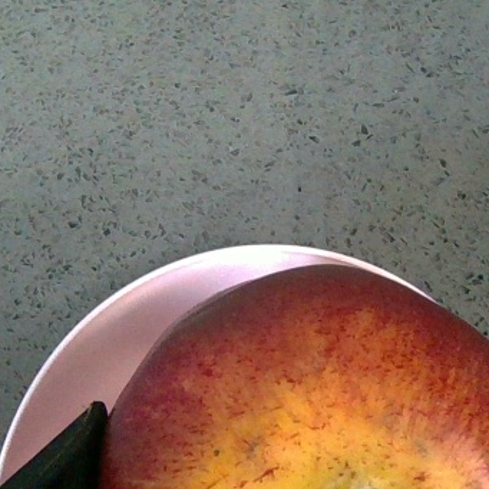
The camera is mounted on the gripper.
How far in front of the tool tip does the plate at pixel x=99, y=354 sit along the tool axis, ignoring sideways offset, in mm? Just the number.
37
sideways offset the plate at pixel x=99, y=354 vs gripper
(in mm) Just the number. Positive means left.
50
